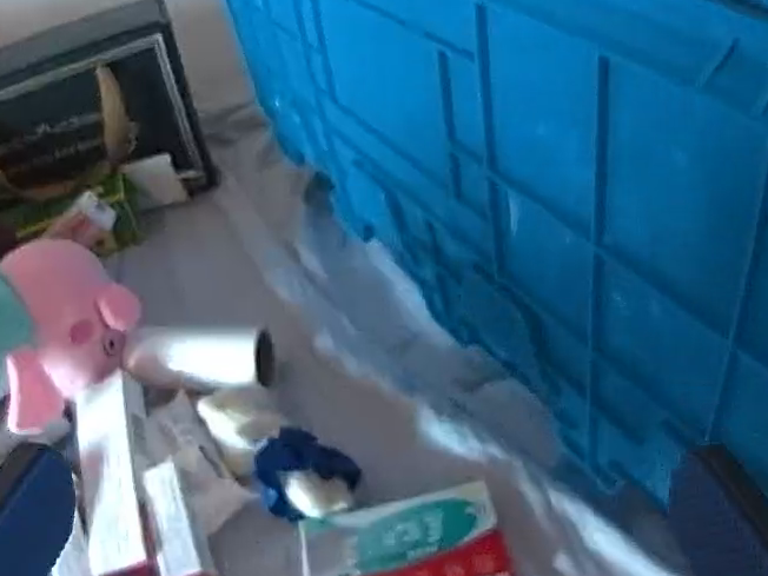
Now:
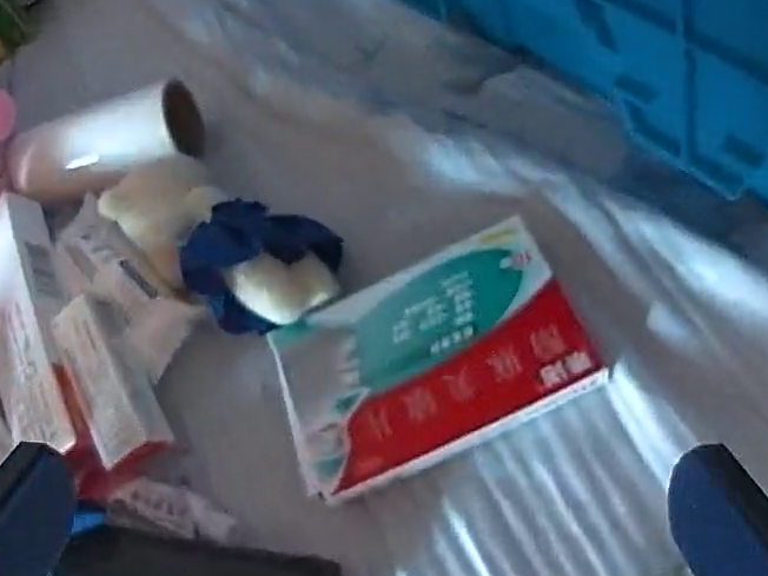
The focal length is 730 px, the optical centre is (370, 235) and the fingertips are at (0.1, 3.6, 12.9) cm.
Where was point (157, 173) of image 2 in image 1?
[242, 395]
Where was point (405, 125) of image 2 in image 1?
[422, 405]
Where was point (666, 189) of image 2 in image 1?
[586, 480]
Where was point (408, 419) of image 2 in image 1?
out of view
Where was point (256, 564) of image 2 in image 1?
out of view
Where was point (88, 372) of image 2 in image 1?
[165, 515]
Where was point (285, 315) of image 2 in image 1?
[314, 512]
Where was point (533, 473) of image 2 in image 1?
out of view
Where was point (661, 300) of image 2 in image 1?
[565, 550]
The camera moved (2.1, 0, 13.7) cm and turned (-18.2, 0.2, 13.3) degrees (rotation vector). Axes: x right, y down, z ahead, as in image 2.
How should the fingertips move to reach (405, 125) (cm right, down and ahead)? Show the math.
Match in image 1: (422, 405)
Lens distortion: too large to triangulate
Estimated depth ≈ 31.0 cm
Right of the camera = (x - centre x) * depth / focal length = (405 - 370) * 31.0 / 730 = 1.5 cm
Down from the camera = (y - centre y) * depth / focal length = (125 - 235) * 31.0 / 730 = -4.7 cm
From the fingertips = (right, down, depth) - fingertips = (1.5, -4.7, 31.0) - (0.1, 3.6, 12.9) = (1.4, -8.3, 18.1) cm
Between the fingers? no
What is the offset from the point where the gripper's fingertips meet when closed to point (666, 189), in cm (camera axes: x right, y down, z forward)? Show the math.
Match in image 1: (586, 480)
Lens distortion: too large to triangulate
Estimated depth ≈ 26.5 cm
Right of the camera ≈ 11.4 cm
Down from the camera ≈ -1.8 cm
From the fingertips = (right, down, depth) - fingertips = (11.4, -1.8, 26.5) - (0.1, 3.6, 12.9) = (11.3, -5.4, 13.6) cm
Between the fingers? no
